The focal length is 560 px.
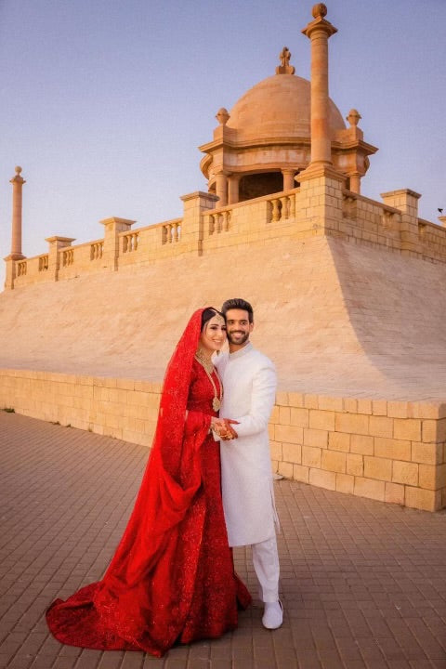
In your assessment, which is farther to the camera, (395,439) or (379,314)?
(379,314)

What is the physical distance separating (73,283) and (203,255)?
6.94 metres

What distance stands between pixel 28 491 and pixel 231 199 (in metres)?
18.1

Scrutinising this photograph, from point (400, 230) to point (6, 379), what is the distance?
10757 mm

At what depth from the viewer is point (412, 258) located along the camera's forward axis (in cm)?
1505

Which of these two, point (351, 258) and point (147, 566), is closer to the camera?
point (147, 566)

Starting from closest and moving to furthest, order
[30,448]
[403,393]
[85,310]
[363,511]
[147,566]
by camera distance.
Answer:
[147,566], [363,511], [403,393], [30,448], [85,310]

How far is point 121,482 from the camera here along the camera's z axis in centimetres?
657

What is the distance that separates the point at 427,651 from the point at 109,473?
4799 mm

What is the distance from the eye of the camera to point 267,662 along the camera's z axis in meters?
2.86

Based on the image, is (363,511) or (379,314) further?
(379,314)

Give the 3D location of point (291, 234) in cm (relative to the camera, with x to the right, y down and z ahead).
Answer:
(167, -244, 1366)

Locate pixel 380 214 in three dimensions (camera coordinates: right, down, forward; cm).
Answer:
(407, -311, 1444)

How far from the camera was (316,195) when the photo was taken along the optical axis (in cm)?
1296

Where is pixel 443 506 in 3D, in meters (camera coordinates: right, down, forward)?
(2.08, 1.62, 5.26)

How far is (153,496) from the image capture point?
3070mm

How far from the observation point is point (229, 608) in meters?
3.12

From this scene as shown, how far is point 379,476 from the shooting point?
5559mm

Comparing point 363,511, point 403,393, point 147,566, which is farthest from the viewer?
point 403,393

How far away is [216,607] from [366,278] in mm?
10137

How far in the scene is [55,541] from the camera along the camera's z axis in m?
4.67

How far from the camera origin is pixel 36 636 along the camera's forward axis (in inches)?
124

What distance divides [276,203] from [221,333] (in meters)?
11.6
